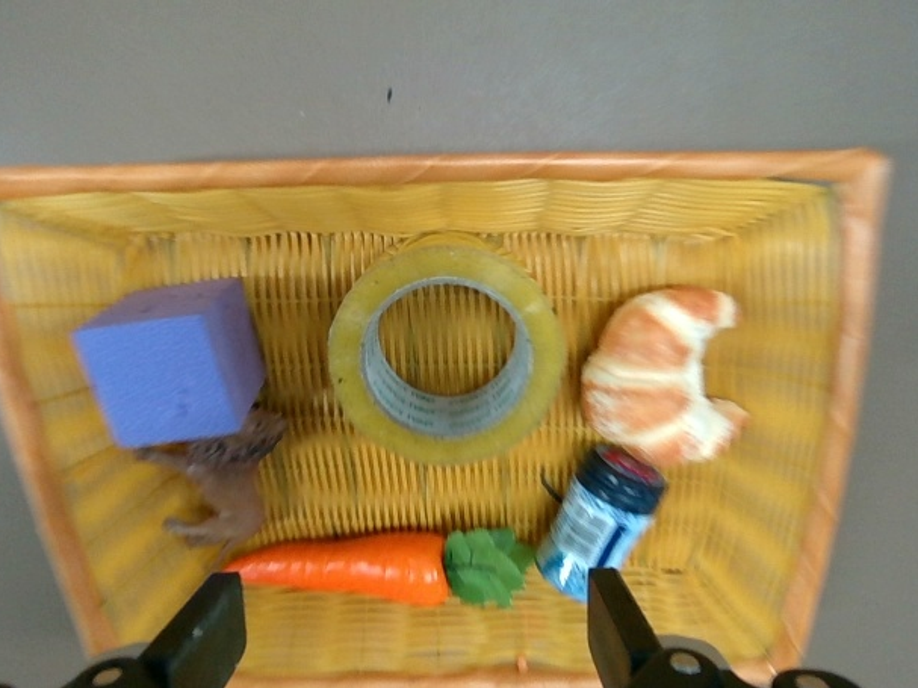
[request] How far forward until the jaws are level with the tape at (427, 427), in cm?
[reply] 13.6 cm
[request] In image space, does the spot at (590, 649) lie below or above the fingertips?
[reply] below
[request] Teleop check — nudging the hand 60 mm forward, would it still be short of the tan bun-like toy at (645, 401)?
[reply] yes
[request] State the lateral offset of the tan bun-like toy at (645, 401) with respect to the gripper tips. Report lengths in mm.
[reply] right by 105 mm
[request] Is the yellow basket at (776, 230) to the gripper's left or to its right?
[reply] right
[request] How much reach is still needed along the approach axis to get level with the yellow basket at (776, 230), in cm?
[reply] 12.2 cm
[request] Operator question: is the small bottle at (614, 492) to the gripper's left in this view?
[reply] no
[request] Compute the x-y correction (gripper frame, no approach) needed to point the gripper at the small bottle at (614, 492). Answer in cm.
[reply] right by 9.7 cm and down by 2.5 cm
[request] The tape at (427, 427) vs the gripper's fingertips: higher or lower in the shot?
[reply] higher
